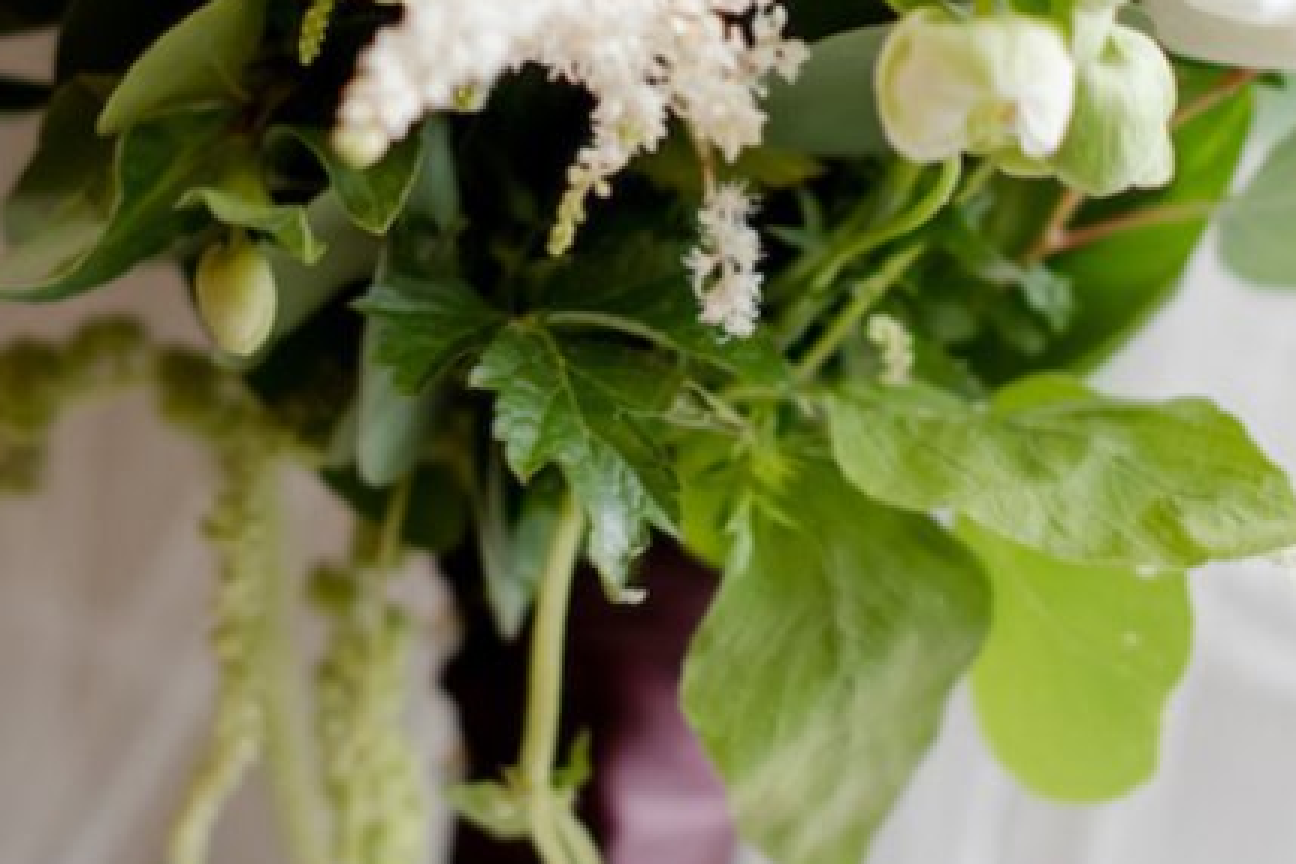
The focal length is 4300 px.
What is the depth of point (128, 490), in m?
0.842
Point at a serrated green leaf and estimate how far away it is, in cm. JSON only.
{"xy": [1070, 469], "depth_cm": 59.2}
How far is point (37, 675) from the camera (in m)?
0.843
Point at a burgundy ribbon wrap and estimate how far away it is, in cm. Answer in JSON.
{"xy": [635, 844], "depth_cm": 68.4}
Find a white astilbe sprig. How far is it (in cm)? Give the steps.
Pixel: (590, 34)
Opposite edges: (361, 58), (780, 13)
Apparent size = √((780 − 361)² + (58 − 13)²) = 421 px
Real size ≈ 5.3 cm
Depth = focal length × real size / apparent size = 4300 × 5.3 / 421 = 54.1 cm
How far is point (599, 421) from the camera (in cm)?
57.7
